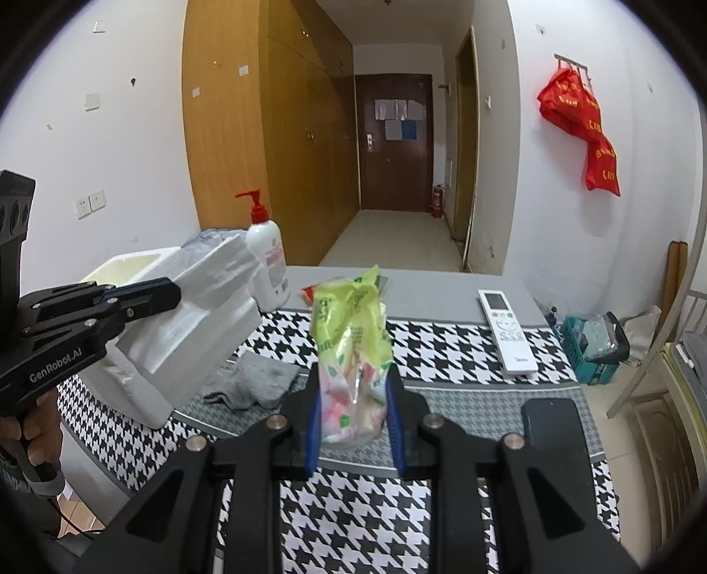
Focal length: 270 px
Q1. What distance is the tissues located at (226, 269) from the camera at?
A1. 154 millimetres

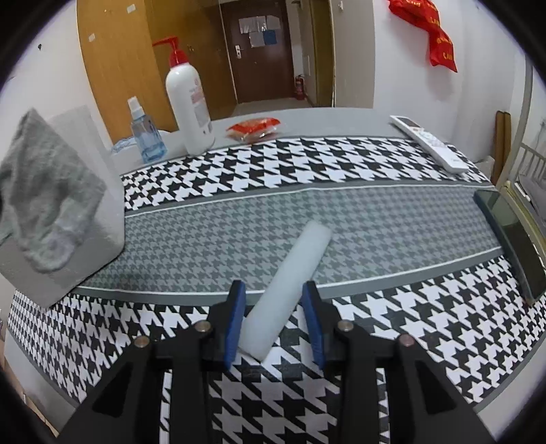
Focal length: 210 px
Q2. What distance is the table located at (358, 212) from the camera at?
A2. 179 millimetres

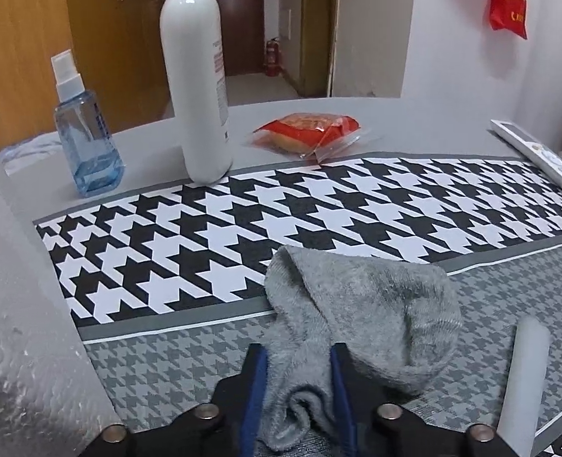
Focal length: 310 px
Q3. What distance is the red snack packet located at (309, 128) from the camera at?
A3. 246 millimetres

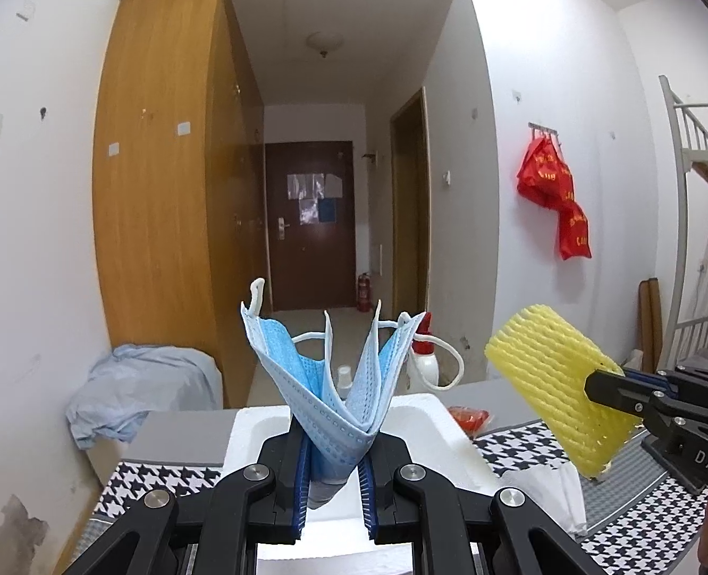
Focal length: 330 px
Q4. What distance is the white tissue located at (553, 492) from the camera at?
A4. 286 millimetres

